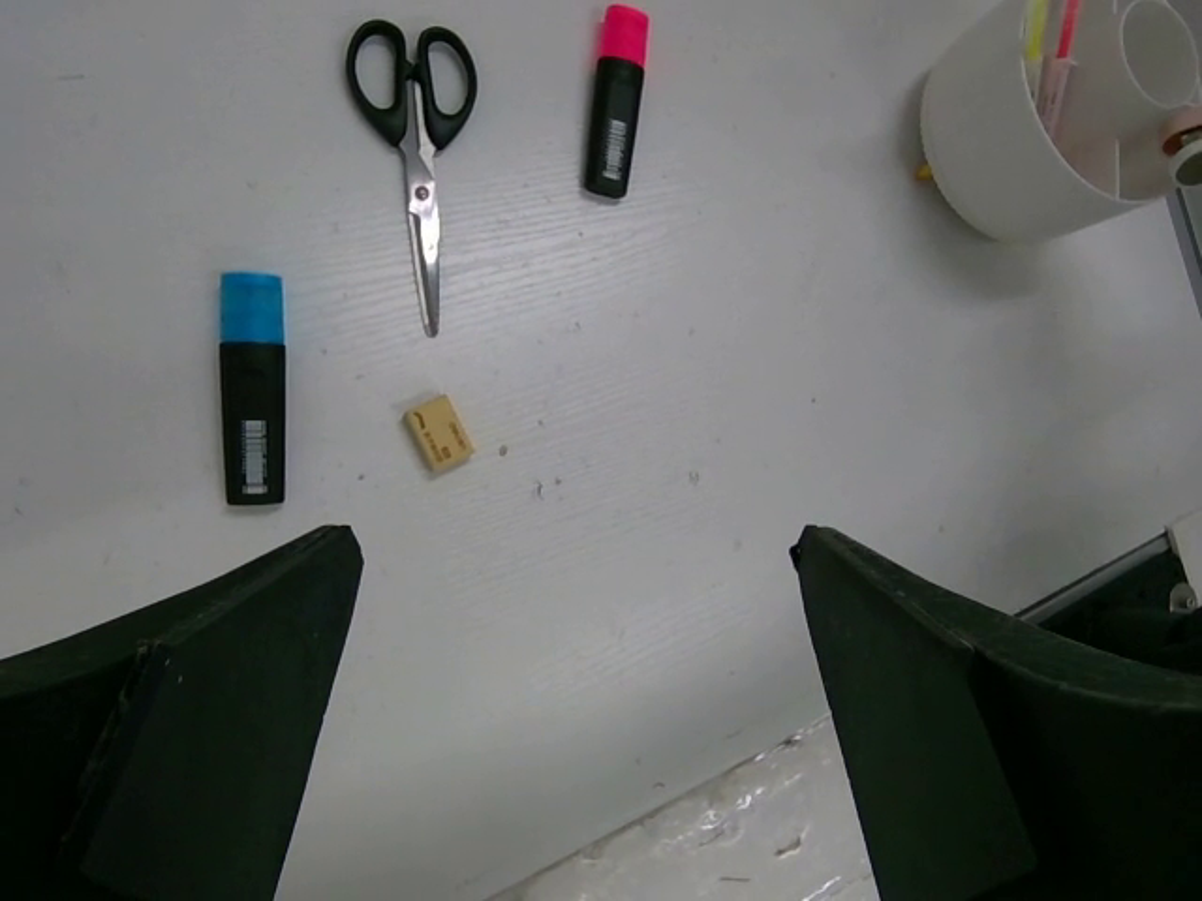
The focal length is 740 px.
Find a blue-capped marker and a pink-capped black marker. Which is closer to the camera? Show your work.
Blue-capped marker: pixel (252, 389), depth ≈ 32.4 cm
Pink-capped black marker: pixel (611, 102), depth ≈ 39.5 cm
Comparison: 32.4 < 39.5
Answer: blue-capped marker
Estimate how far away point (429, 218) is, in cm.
36.9
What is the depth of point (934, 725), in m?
0.090
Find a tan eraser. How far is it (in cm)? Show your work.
Location: (436, 436)
Opposite edges: (421, 400), (455, 467)
Apparent size = √((455 − 421)² + (467 − 400)²) = 75 px
Real size ≈ 3.6 cm
Distance = focal length × real size / apparent size = 740 × 3.6 / 75 = 35.5 cm
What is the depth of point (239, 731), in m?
0.102
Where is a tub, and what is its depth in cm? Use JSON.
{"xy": [1015, 151], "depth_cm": 41.2}
